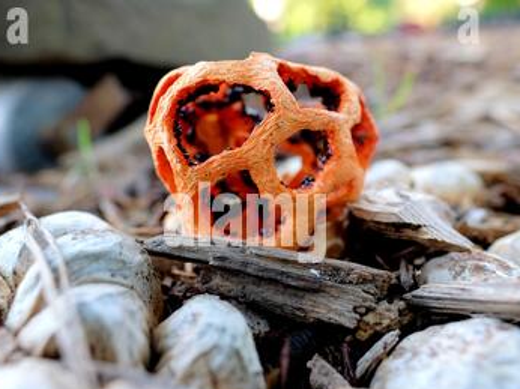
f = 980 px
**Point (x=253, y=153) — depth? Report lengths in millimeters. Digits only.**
251

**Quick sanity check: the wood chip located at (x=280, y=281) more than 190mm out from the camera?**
Yes.

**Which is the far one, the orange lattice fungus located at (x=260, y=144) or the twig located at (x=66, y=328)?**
orange lattice fungus

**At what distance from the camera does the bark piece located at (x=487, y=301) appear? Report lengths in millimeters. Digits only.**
232

